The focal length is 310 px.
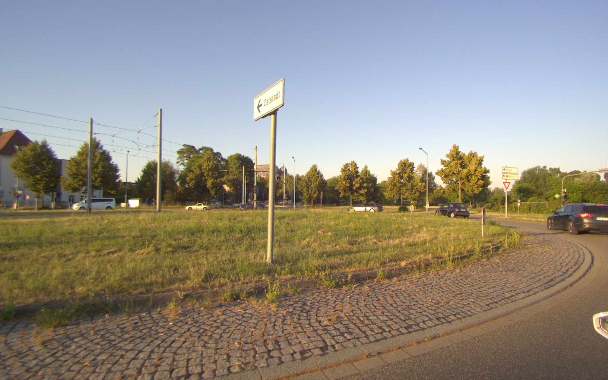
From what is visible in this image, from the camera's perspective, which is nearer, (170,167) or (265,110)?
(265,110)

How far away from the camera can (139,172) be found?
72.9 meters

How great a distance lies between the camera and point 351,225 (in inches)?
458

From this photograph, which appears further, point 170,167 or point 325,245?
point 170,167

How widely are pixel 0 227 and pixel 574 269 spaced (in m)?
15.0

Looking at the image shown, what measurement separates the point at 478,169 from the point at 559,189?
14669mm

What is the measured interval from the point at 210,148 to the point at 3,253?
6704 cm

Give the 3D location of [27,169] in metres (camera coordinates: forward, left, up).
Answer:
(55.07, 49.30, 3.87)

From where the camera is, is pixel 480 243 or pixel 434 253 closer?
pixel 434 253

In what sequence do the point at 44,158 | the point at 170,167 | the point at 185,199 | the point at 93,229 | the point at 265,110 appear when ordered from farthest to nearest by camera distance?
the point at 185,199 → the point at 170,167 → the point at 44,158 → the point at 93,229 → the point at 265,110

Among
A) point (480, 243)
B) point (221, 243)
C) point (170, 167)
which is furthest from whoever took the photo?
point (170, 167)

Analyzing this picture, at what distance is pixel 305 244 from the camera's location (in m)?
7.77

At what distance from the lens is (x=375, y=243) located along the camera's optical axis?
746 centimetres

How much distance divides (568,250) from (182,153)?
7328 centimetres

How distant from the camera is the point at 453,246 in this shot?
7.63m

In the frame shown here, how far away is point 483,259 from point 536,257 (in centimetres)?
143

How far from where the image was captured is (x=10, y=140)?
7554 cm

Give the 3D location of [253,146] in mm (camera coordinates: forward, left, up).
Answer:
(43251, 7373, 6132)

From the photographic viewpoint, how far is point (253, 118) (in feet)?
20.2

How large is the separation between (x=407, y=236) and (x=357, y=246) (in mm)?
2621

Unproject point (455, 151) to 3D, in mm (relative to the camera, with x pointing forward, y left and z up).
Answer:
(50438, -24199, 6382)

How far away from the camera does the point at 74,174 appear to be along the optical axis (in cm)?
5221

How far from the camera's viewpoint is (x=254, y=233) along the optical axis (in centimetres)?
934
